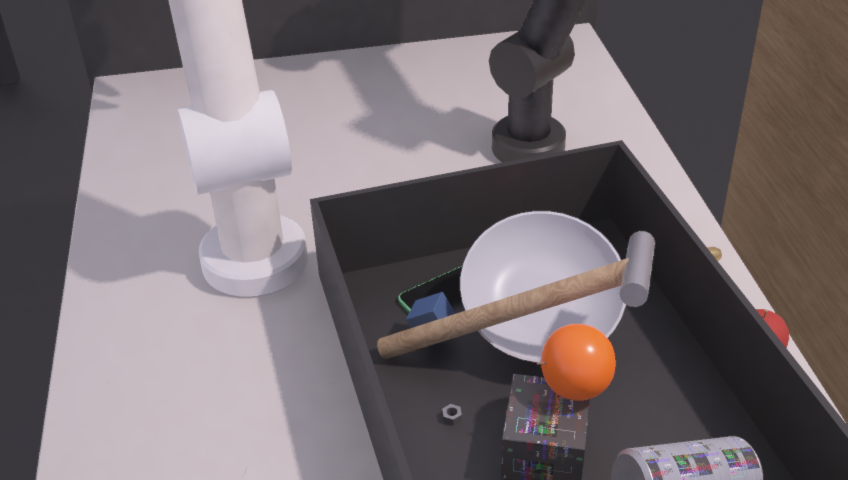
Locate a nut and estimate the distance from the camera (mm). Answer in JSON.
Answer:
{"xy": [452, 410], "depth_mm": 1122}

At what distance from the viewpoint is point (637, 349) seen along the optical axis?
1.192 meters

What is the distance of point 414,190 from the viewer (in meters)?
1.264

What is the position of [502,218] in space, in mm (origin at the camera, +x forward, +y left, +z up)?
(1330, -100, 27)

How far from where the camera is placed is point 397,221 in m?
1.286

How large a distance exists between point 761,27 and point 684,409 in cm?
101.5

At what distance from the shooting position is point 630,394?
113.9 centimetres

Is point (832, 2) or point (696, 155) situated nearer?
point (832, 2)

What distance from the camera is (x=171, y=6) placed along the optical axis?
1.152 metres

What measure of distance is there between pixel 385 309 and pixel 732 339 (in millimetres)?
402

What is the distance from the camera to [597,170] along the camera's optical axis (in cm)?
132.5

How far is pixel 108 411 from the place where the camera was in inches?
45.15

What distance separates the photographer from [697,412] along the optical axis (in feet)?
3.662

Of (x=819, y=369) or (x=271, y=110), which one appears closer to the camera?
(x=271, y=110)

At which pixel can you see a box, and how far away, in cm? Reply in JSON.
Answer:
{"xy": [542, 433], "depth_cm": 102.1}

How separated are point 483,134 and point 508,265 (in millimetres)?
384

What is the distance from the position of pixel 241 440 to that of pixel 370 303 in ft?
0.802

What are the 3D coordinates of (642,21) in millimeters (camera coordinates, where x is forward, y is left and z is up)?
(3656, -764, 764)

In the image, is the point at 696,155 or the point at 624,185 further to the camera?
the point at 696,155
